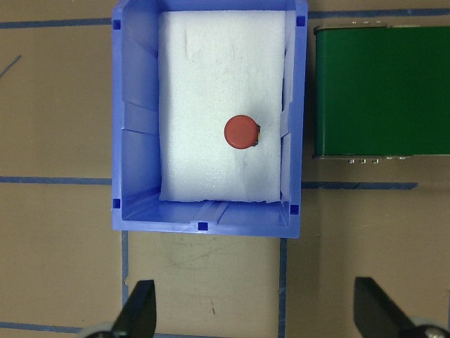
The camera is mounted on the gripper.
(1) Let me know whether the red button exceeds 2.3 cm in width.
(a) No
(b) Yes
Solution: (b)
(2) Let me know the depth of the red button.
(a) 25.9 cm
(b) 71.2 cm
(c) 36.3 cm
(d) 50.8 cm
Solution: (c)
